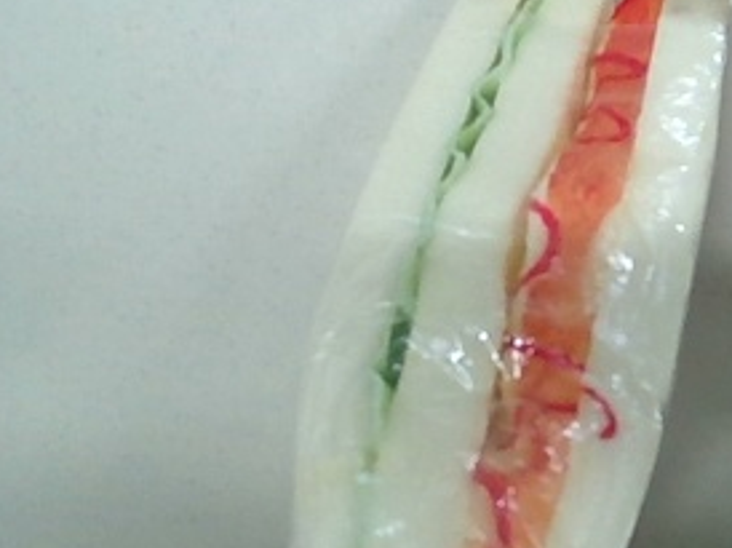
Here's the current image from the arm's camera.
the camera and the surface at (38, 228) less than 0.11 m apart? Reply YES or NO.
NO
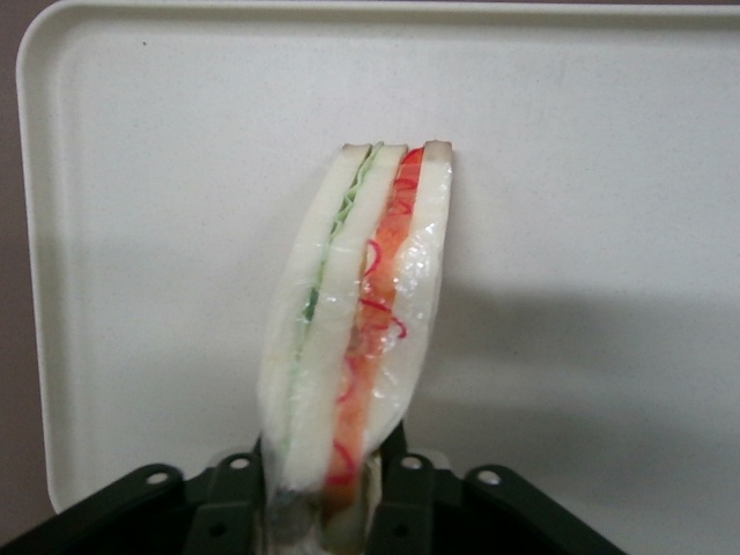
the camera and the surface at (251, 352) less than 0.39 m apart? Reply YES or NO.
YES
